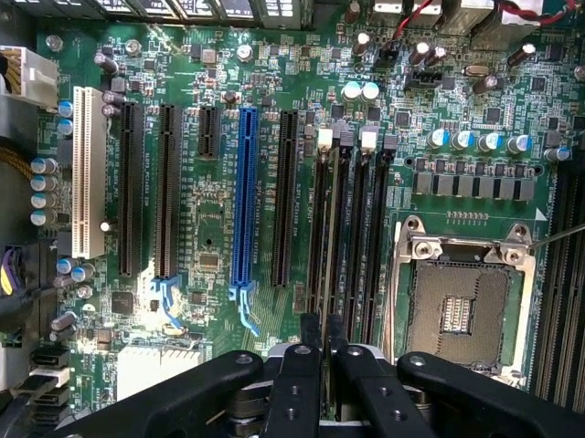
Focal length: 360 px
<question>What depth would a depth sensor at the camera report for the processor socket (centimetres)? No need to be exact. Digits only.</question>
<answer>19</answer>
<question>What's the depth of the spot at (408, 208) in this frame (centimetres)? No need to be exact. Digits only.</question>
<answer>19</answer>
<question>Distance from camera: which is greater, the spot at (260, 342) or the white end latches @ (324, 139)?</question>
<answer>spot at (260, 342)</answer>
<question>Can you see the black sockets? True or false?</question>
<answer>true</answer>
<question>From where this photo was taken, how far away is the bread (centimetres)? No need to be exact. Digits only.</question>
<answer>not found</answer>
